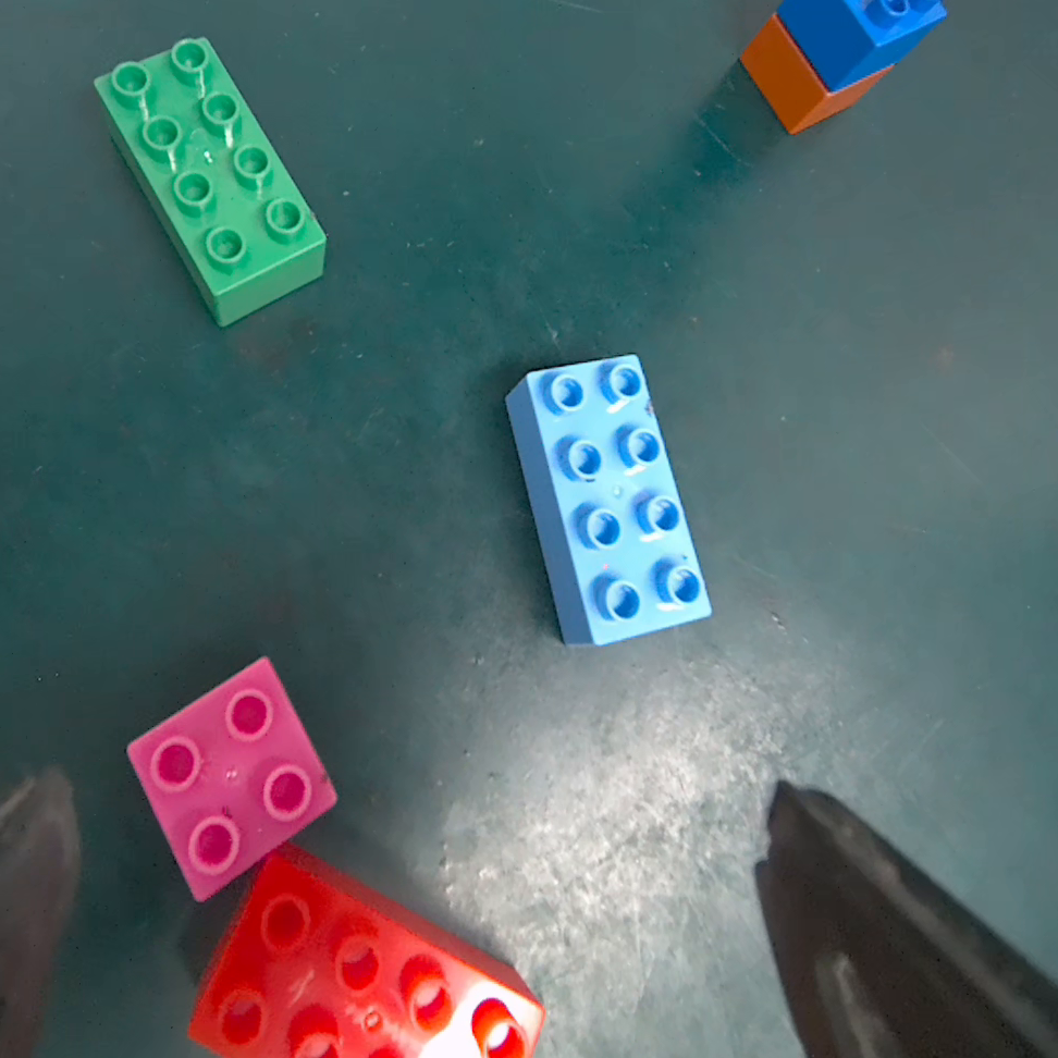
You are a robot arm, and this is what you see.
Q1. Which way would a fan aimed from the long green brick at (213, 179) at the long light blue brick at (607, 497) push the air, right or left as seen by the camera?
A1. Right

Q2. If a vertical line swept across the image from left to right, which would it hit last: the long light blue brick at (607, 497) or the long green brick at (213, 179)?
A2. The long light blue brick

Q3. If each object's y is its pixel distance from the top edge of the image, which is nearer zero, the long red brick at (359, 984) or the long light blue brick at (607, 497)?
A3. The long light blue brick

